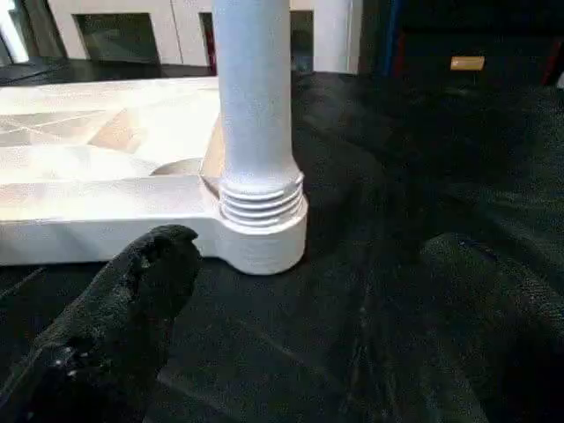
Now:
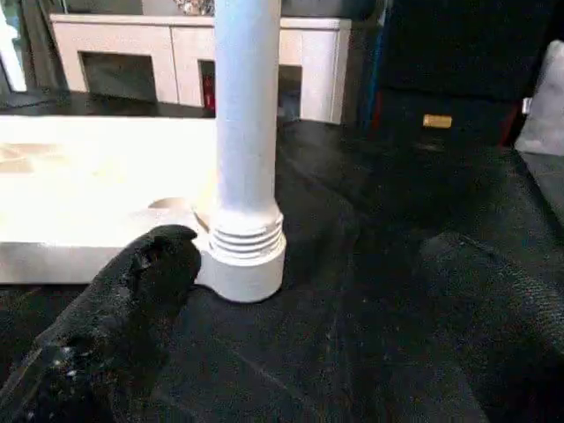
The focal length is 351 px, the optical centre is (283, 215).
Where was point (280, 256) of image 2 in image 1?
[302, 220]
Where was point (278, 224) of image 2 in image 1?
[298, 185]
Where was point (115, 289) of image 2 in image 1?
on the gripper
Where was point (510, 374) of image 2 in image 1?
on the gripper
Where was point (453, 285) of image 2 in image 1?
on the gripper
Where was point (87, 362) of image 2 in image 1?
on the gripper
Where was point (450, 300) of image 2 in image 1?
on the gripper
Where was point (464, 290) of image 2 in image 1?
on the gripper
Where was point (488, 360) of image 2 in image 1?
on the gripper
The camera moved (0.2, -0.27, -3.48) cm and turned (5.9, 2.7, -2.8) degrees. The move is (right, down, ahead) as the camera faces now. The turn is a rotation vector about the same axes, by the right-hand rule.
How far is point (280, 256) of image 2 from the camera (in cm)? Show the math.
In image 1: (302, 220)
Lens distortion: small
With the camera's turn undone = (302, 220) rotated by (-5.9, -2.7, 2.8) degrees = (284, 257)
Shift in x = 284 - 280 = 4 px, too small to triangulate
Depth by eye ~ 27.9 cm
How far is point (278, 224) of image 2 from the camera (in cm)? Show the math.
In image 1: (298, 185)
Lens distortion: small
With the camera's turn undone = (298, 185) rotated by (-5.9, -2.7, 2.8) degrees = (282, 222)
Shift in x = 282 - 278 = 4 px, too small to triangulate
Depth by eye ~ 27.3 cm
